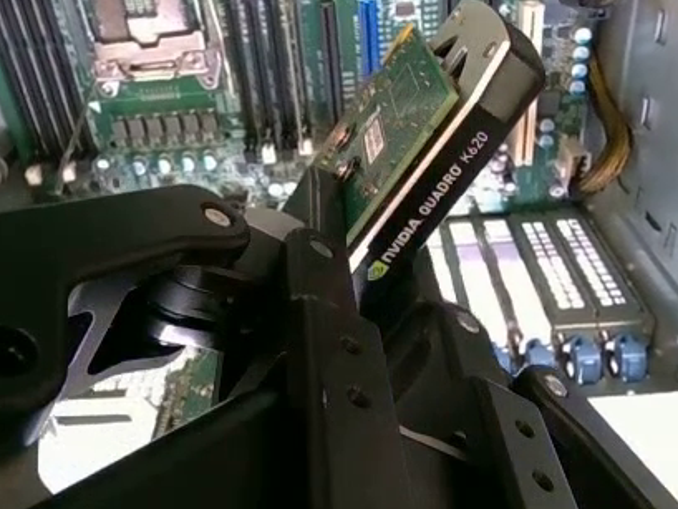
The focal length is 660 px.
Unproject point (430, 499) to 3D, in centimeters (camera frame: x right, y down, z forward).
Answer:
(1.1, 3.0, 8.0)

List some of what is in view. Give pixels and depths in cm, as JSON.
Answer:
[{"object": "gpu", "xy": [431, 125], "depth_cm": 12.8}]

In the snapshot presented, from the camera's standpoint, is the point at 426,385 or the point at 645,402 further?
the point at 645,402

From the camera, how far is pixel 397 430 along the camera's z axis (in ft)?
0.263

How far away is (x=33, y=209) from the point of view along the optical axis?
87 millimetres

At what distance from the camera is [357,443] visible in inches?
2.93

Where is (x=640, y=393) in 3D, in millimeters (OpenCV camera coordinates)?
(126, 58, 276)

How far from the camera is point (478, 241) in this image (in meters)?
0.375

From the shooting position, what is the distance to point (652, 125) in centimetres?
29.7

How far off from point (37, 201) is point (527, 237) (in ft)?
0.954

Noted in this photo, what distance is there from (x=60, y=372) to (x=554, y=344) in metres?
0.273

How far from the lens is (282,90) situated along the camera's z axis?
0.353 meters

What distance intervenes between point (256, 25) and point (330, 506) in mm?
308

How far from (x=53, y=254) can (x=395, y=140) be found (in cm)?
7.9

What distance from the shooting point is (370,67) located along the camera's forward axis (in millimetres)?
339

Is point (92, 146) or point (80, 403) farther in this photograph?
point (92, 146)

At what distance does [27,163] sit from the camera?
0.374m

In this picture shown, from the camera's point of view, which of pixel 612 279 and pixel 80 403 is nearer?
pixel 80 403
